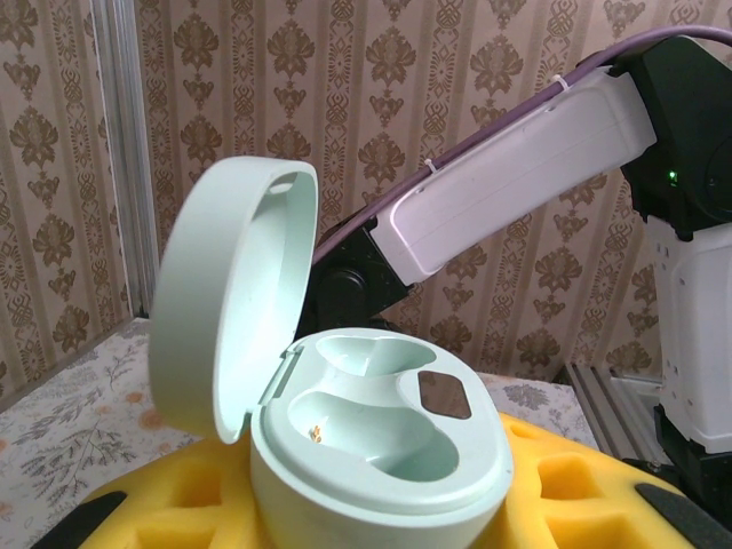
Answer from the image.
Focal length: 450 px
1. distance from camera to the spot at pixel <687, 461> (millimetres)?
Approximately 368 millimetres
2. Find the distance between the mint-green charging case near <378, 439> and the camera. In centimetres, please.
Approximately 7.3 centimetres
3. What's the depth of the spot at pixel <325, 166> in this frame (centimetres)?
Approximately 66.9 centimetres
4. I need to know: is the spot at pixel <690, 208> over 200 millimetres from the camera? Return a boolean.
True
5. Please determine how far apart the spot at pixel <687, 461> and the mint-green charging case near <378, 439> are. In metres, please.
Approximately 0.417 metres
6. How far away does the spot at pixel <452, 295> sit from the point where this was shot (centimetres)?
Approximately 70.7 centimetres
